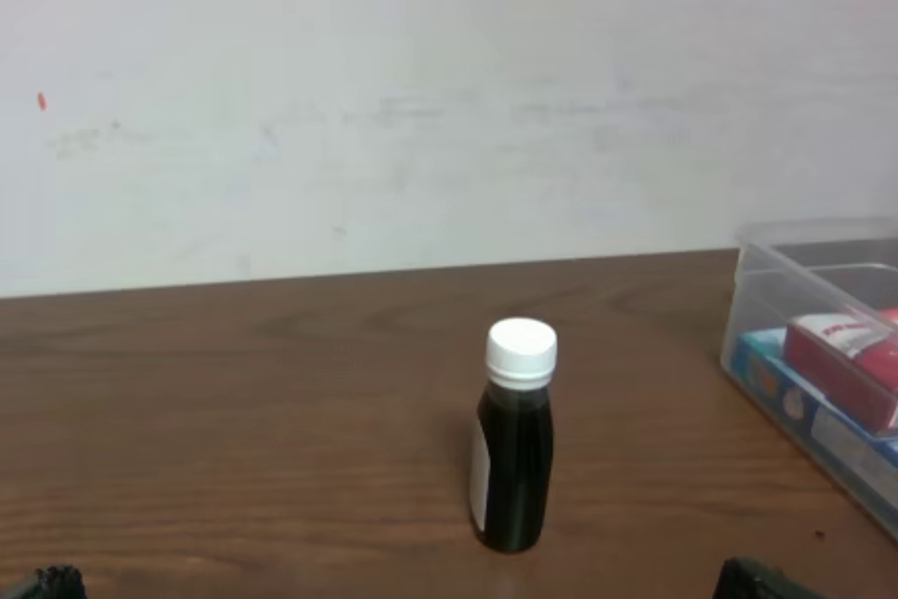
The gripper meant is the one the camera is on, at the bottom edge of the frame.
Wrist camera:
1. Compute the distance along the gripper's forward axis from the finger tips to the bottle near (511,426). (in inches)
7.0 in
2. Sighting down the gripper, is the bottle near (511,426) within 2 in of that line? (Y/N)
N
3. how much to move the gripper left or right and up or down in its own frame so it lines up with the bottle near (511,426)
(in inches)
right: 2.2 in and down: 3.2 in
